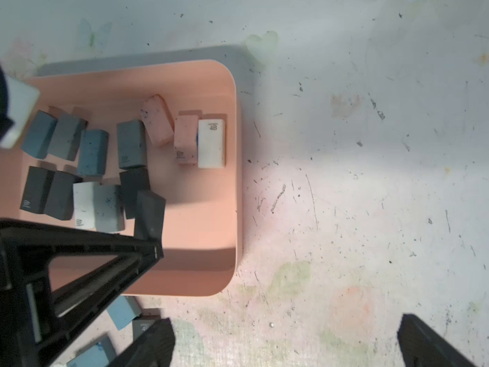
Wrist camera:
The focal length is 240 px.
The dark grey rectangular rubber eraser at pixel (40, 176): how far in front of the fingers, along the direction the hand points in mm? 167
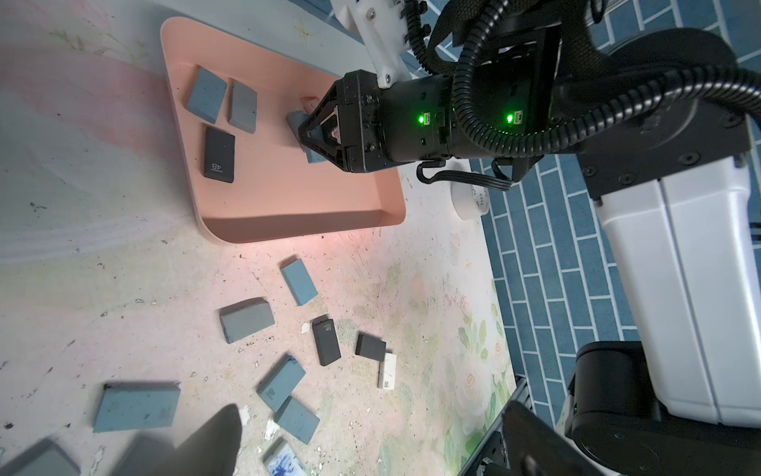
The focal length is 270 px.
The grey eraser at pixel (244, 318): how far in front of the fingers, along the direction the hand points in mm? 138
